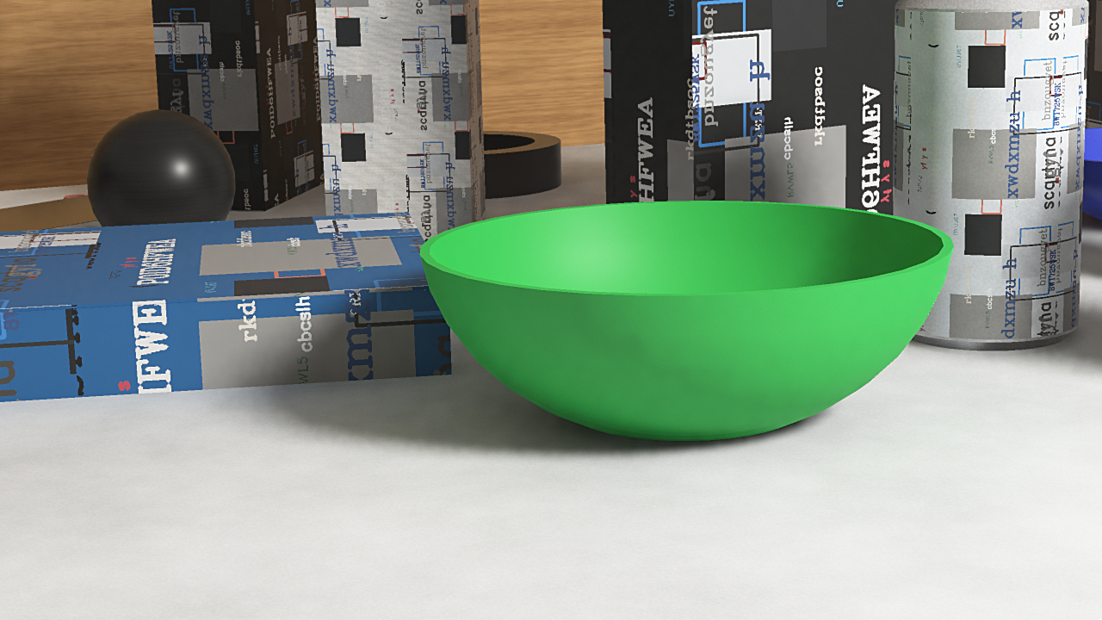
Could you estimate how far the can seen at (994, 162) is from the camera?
roughly 673 mm
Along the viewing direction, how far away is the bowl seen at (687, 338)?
roughly 539 mm
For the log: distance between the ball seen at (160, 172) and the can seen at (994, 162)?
roughly 381 mm
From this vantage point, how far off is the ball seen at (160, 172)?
roughly 876 mm
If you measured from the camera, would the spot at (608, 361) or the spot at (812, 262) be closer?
the spot at (608, 361)
